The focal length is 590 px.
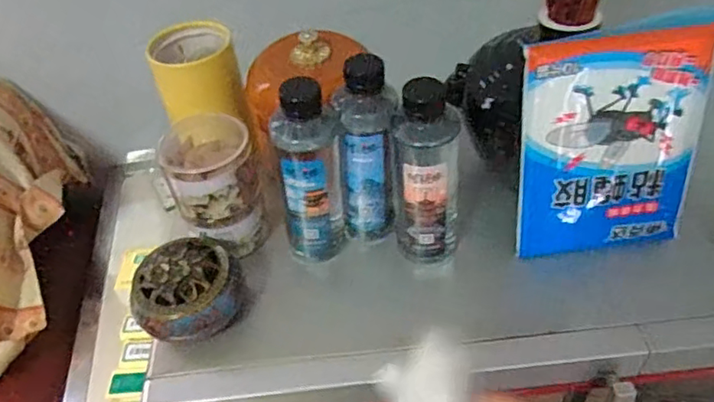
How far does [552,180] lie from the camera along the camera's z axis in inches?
19.01

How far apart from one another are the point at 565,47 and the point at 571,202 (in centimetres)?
13.4

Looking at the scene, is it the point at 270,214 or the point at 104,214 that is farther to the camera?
the point at 104,214

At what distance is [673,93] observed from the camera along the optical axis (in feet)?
1.476

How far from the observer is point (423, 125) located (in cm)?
43.9

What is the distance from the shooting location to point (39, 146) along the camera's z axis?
0.935 m

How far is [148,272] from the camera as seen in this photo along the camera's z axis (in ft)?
1.537

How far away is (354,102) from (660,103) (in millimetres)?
236

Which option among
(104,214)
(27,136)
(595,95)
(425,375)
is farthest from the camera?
(104,214)

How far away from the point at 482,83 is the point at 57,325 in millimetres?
682

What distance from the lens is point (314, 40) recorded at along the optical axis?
1.741ft

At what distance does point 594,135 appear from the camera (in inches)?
18.24

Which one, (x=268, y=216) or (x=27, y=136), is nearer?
(x=268, y=216)

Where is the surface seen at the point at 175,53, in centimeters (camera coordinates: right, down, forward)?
(-18.3, -14.9, 59.3)

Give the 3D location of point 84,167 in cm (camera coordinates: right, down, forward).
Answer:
(-49.6, -6.1, 106.7)

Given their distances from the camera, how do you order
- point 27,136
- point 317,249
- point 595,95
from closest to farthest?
point 595,95
point 317,249
point 27,136

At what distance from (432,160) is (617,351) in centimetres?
21.6

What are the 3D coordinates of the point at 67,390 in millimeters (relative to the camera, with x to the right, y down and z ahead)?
(-390, 255, 791)

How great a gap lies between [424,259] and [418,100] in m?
0.165

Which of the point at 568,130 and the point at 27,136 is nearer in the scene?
the point at 568,130

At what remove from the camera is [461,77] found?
0.544 metres

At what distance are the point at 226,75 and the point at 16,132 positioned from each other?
483mm

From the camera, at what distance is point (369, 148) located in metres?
0.478
